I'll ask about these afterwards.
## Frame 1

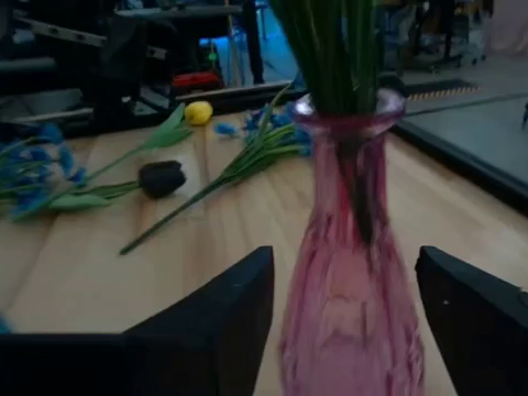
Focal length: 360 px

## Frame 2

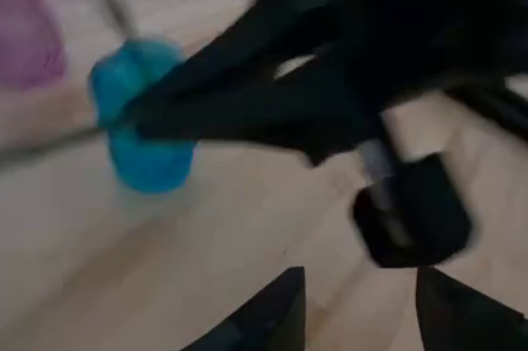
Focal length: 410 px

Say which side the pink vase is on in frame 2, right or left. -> Left.
